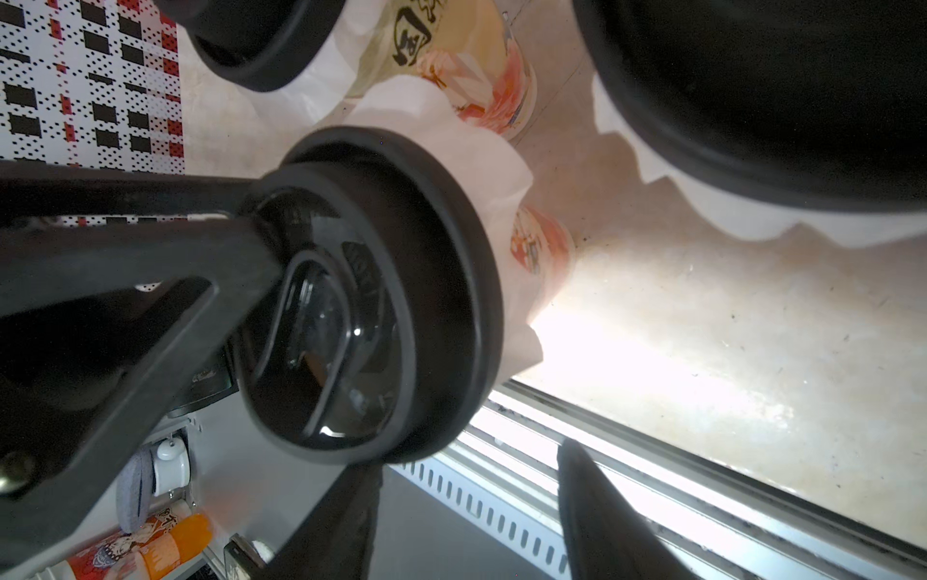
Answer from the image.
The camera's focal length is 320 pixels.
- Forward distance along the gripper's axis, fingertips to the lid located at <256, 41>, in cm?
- Close to 4.3 cm.
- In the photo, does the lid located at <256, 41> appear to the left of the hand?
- yes
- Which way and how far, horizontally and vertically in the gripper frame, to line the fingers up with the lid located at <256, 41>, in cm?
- Go 5.8 cm left and 10.4 cm up.
